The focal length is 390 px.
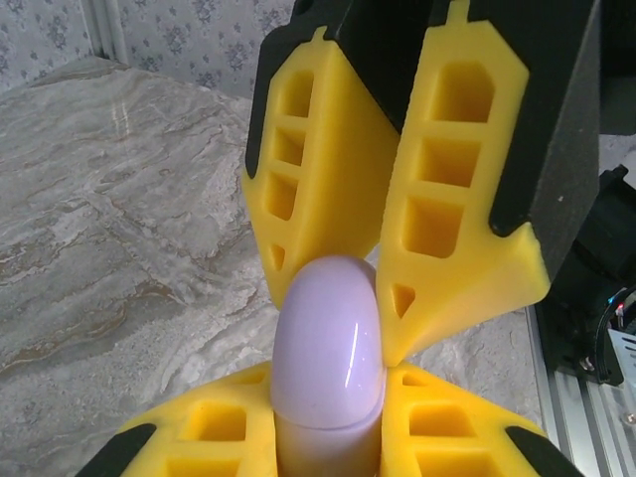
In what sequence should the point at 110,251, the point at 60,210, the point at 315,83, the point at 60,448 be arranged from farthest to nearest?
1. the point at 60,210
2. the point at 110,251
3. the point at 60,448
4. the point at 315,83

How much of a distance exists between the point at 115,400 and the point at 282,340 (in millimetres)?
274

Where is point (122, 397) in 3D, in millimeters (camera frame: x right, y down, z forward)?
(-141, 116, 282)

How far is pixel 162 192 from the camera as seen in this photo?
1.455 feet

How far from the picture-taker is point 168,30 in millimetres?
670

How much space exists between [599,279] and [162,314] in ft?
1.282

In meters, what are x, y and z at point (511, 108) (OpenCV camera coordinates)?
(0.028, -0.019, 0.055)

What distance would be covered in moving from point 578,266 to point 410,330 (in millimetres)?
366

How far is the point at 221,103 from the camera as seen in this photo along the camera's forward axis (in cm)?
60.6

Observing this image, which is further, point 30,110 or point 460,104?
point 30,110

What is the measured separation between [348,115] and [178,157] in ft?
1.494

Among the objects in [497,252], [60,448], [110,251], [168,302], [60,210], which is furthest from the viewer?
[60,210]

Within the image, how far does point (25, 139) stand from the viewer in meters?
0.468

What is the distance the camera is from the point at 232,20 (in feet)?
2.050

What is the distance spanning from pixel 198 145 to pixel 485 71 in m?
0.505

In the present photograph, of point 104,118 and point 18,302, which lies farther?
point 104,118

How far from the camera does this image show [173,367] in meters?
0.304

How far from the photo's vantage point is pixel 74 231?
38.3 centimetres

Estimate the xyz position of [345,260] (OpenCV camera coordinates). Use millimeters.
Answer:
(6, 4, 75)

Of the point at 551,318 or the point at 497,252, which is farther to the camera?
the point at 551,318

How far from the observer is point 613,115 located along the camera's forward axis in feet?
0.301

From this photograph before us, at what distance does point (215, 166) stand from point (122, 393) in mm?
292

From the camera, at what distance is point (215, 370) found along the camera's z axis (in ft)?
1.013
